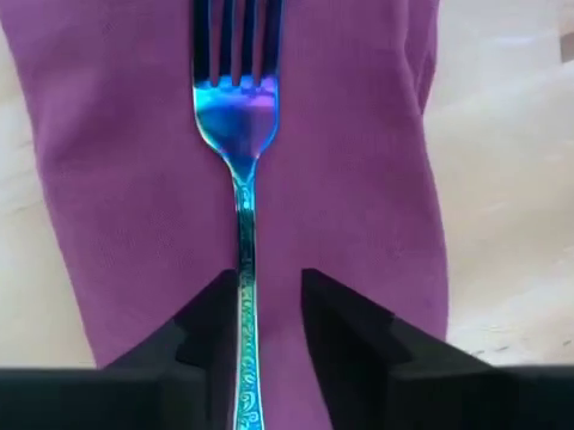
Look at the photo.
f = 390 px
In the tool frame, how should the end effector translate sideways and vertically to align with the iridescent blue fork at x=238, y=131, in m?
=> The gripper should go 0.009 metres to the left and 0.041 metres up.
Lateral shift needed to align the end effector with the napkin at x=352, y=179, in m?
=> Just about 0.027 metres to the right.
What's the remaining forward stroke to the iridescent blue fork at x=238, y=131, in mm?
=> Looks like 17 millimetres.
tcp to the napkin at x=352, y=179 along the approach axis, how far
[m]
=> The napkin at x=352, y=179 is 0.023 metres ahead.
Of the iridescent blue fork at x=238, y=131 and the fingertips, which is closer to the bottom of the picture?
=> The fingertips are closer to the bottom edge than the iridescent blue fork at x=238, y=131.
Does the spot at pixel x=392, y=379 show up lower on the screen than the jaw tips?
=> Yes.
